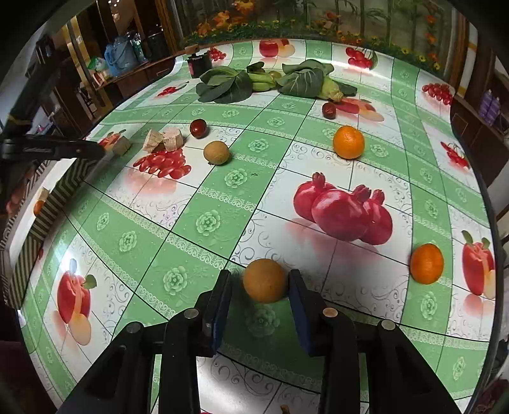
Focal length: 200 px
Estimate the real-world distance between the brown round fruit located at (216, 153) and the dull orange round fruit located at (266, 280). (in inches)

4.9 inches

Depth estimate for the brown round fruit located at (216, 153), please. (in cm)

17.1 centimetres

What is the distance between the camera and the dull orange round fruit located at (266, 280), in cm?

10.8 centimetres

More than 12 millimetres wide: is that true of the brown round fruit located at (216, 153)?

yes

